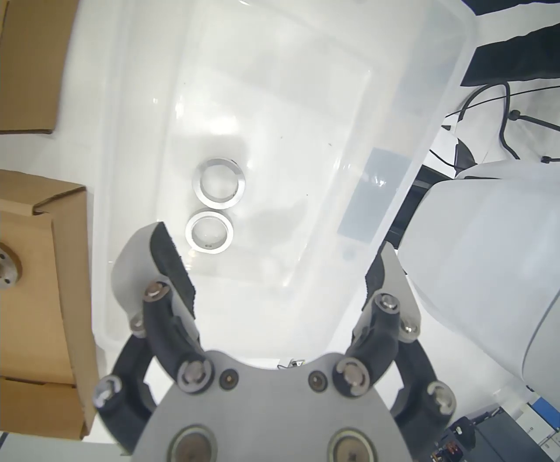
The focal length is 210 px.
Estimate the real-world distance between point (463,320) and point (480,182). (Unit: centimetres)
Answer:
Taking depth into account, point (463,320) and point (480,182) are 15.7 cm apart.
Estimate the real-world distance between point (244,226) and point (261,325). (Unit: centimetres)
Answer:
Taking depth into account, point (244,226) and point (261,325) are 15.4 cm apart.
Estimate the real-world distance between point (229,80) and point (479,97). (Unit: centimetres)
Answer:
Taking depth into account, point (229,80) and point (479,97) are 153.3 cm apart.
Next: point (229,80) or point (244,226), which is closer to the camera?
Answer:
In the comparison between point (229,80) and point (244,226), the closer to the camera is point (229,80).
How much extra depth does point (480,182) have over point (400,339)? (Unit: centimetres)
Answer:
Point (480,182) is farther from the camera than point (400,339) by 15.0 cm.
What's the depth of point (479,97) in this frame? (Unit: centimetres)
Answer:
The distance between the lens and point (479,97) is 100.9 cm.
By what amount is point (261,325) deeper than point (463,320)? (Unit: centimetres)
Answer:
From the camera, point (261,325) is more distant than point (463,320) by 8.6 cm.
